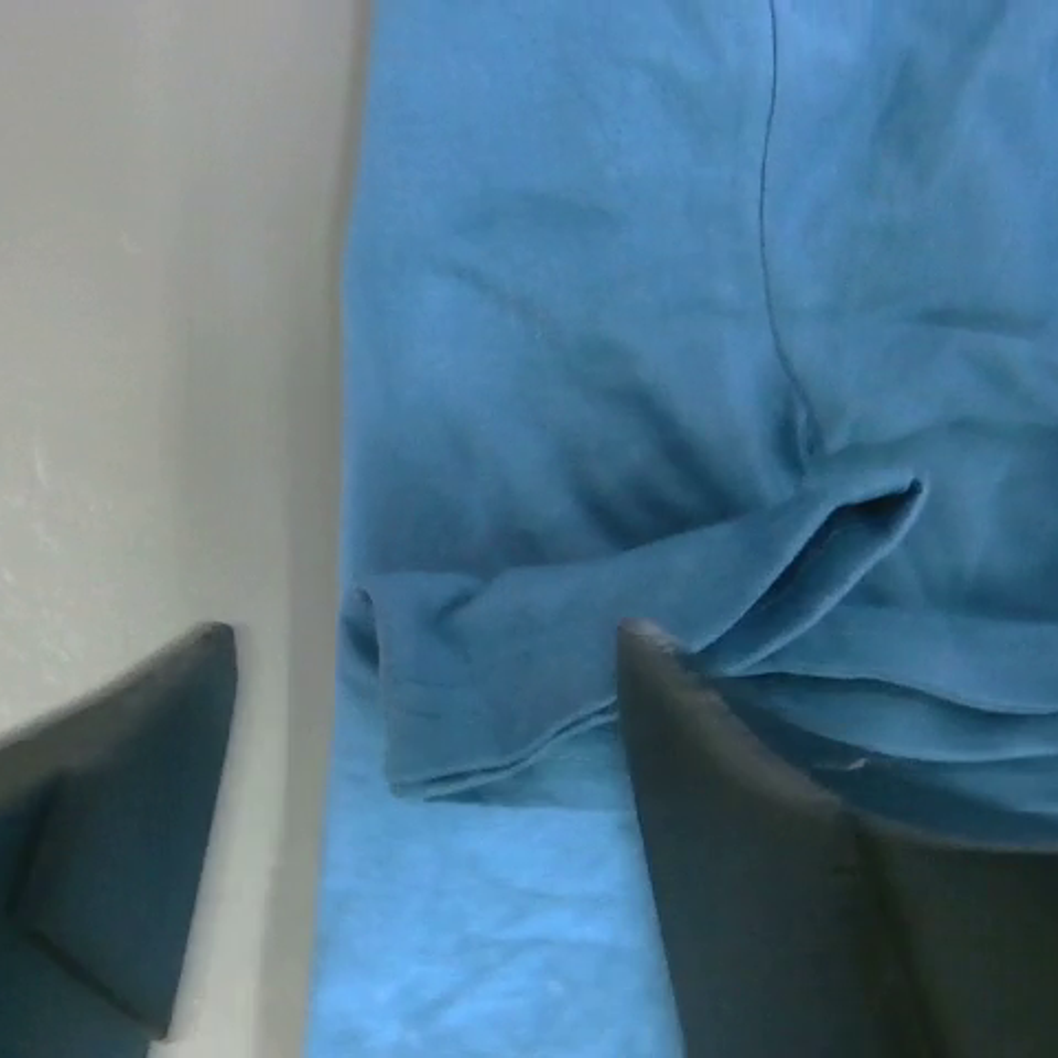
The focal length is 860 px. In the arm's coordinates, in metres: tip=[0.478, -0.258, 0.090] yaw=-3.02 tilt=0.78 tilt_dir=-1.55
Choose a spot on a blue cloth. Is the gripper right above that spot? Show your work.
Blue cloth: at (730, 285)
Where the gripper would land: (410, 607)
Error right in the image ≈ 0.068 m
Error up in the image ≈ 0.067 m
Image right, in the arm's axes = (cos(yaw), sin(yaw)) = (cos(-3.02), sin(-3.02)) = (-0.993, -0.121)
Image up, in the arm's axes = (-sin(yaw), cos(yaw)) = (0.121, -0.993)
Move = error right × image right + error up × image up = 0.068 × (-0.993, -0.121) + 0.067 × (0.121, -0.993) = (-0.059, -0.075) m
New position = tip + move = (0.478, -0.258) + (-0.059, -0.075) = (0.419, -0.333) m
Length of the move = √((-0.059)² + (-0.075)²) = 0.095 m
Lined up (within 0.02 m)? 0.095 ≥ 0.02, so no
